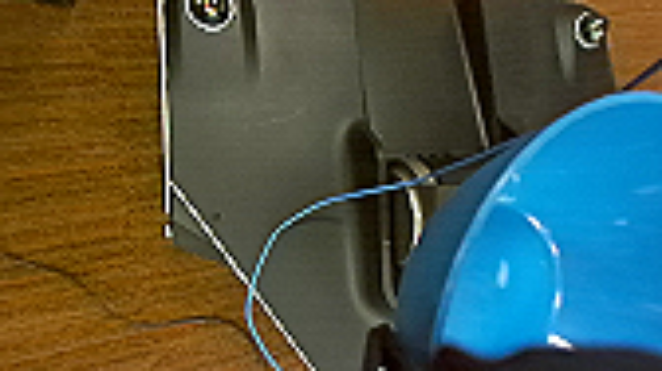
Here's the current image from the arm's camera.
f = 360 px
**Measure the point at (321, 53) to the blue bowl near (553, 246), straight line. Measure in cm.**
Roughly 33.4 cm.

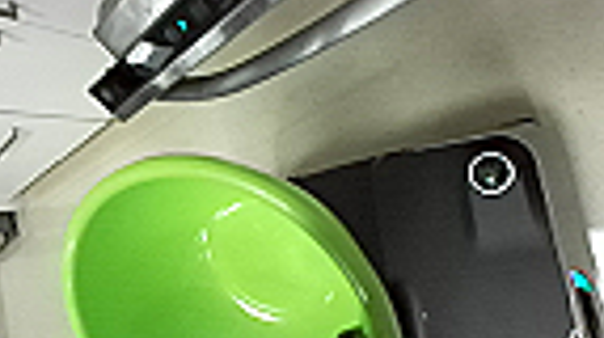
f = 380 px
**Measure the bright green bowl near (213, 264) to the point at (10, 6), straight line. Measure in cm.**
Roughly 94.8 cm.

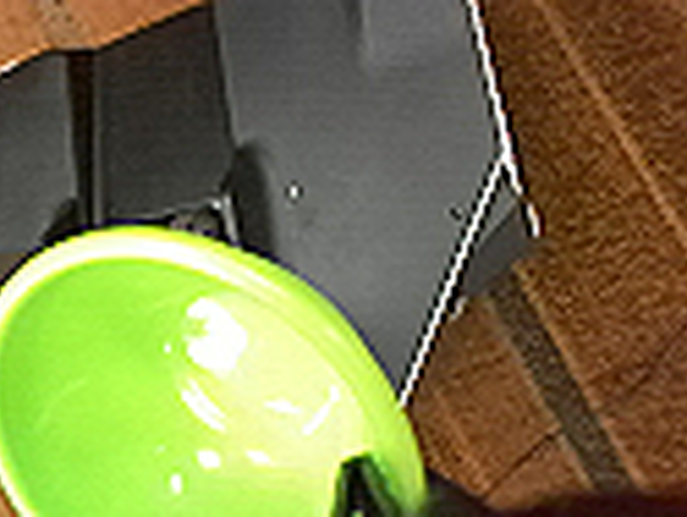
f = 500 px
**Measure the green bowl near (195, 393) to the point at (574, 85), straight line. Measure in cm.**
Roughly 66.6 cm.

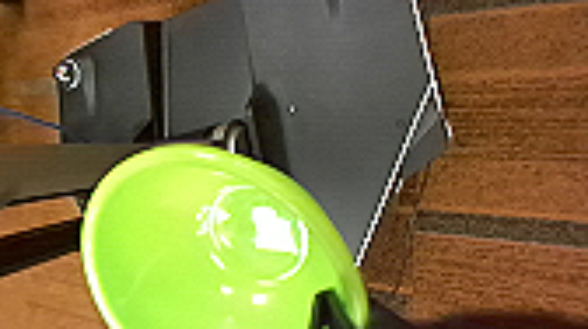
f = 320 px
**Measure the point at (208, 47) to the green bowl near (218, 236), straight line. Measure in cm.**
Roughly 44.4 cm.

